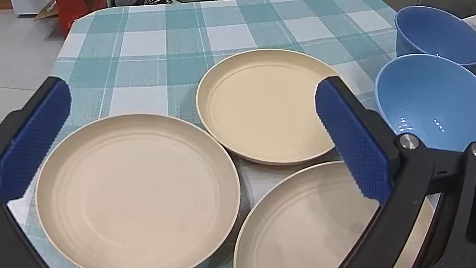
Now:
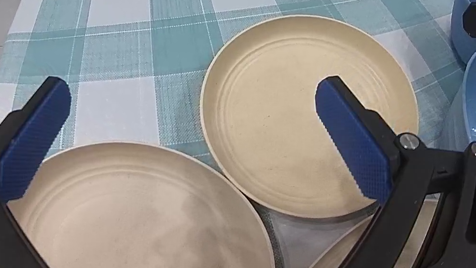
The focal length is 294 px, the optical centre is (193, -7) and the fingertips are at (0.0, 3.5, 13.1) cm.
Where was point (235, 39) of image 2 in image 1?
[221, 62]
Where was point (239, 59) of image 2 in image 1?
[225, 76]
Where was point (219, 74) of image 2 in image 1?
[209, 85]
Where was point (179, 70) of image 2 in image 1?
[185, 83]
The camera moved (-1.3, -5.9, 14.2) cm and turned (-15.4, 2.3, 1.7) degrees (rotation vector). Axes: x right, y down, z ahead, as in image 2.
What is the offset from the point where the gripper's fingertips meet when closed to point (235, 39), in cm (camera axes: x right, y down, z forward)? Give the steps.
In image 1: (221, 62)
Lens distortion: small
Corrected for the turn = (221, 62) rotated by (15.4, -2.3, -1.7) degrees = (209, -19)
Parallax in y = -19 - 39 = -58 px
Pixels from centre = -19 - (-7) = -12 px
Depth = (focal length * move down - pixels from centre * move ahead) / parallax = (294 * (-5.9) - (-12) * 14.2) / (-58) = (-1734.6 - (-170.4)) / (-58) = -1564.2 / (-58) = 27.0 cm
Right of the camera = (x - centre x) * depth / focal length = (235 - 193) * 27.0 / 294 = 3.9 cm
Down from the camera = (y - centre y) * depth / focal length = (39 - (-7)) * 27.0 / 294 = 4.2 cm
Offset = (right, down, depth) - fingertips = (3.9, 4.2, 27.0) - (0.0, 3.5, 13.1) = (3.9, 0.7, 13.9) cm
Between the fingers? no
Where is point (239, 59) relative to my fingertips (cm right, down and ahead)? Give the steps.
In image 1: (225, 76)
Lens distortion: small
Corrected for the turn = (225, 76) rotated by (15.4, -2.3, -1.7) degrees = (213, -6)
Parallax in y = -6 - 59 = -65 px
Pixels from centre = -6 - (-7) = 1 px
Depth = (focal length * move down - pixels from centre * move ahead) / parallax = (294 * (-5.9) - 1 * 14.2) / (-65) = (-1734.6 - 14.2) / (-65) = -1748.8 / (-65) = 26.9 cm
Right of the camera = (x - centre x) * depth / focal length = (239 - 193) * 26.9 / 294 = 4.2 cm
Down from the camera = (y - centre y) * depth / focal length = (59 - (-7)) * 26.9 / 294 = 6.0 cm
Offset = (right, down, depth) - fingertips = (4.2, 6.0, 26.9) - (0.0, 3.5, 13.1) = (4.2, 2.5, 13.8) cm
Between the fingers? no
